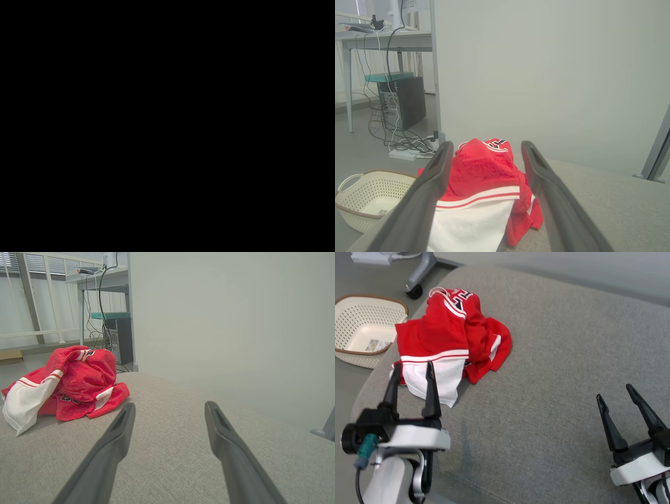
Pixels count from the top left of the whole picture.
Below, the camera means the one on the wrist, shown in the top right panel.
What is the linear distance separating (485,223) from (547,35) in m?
0.660

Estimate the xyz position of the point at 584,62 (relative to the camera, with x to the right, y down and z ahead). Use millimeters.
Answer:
(292, -226, 634)

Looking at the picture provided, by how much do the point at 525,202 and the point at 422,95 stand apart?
1831 mm

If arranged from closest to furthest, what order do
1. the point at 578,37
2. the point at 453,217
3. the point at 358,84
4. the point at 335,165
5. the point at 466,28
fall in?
the point at 453,217, the point at 578,37, the point at 466,28, the point at 335,165, the point at 358,84

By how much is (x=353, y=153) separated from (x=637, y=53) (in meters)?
1.643

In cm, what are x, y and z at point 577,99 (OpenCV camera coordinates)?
(28.3, -10.0, 67.5)

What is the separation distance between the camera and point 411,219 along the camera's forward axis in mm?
59

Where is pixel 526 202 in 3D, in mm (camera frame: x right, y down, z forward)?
(37, 118, 262)

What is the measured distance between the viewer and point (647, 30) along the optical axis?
0.552m

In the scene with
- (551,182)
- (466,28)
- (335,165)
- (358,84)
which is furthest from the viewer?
(358,84)

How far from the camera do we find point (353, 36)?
97.9cm

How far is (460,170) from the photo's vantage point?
252 millimetres

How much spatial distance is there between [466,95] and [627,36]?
644mm

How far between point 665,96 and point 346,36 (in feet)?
5.397

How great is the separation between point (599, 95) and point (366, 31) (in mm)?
1416

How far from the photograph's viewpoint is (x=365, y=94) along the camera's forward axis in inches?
83.76

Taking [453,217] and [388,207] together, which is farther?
[388,207]

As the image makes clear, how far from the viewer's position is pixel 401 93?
1390 mm

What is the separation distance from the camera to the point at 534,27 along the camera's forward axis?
25.76 inches

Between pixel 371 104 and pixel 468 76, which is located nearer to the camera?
pixel 468 76

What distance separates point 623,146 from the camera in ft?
2.180

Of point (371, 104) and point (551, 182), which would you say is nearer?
point (551, 182)

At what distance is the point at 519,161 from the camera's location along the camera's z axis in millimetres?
453
